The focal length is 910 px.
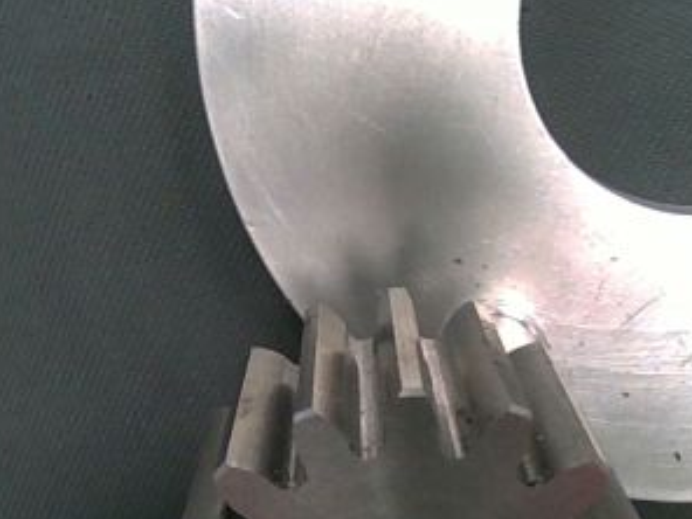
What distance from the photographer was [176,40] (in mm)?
132

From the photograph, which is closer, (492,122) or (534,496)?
(534,496)

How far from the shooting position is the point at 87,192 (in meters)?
0.14

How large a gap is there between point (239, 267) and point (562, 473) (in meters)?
0.08

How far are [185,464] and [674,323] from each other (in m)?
0.08

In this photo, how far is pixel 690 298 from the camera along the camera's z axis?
5.00 inches

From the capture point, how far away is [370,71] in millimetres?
125

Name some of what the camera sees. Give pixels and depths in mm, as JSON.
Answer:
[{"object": "plate", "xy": [452, 169], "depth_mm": 126}]

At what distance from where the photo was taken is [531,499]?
0.239ft

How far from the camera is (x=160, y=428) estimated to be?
0.15 metres

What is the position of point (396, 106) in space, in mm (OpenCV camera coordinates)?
(7, -20, 125)

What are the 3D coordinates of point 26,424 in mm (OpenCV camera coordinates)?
(-55, 28, 151)

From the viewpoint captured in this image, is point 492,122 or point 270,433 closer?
point 270,433

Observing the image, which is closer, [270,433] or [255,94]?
[270,433]

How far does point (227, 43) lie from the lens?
12.6cm

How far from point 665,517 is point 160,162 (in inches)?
3.73

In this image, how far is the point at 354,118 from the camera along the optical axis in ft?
0.41

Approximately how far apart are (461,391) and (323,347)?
0.047 ft
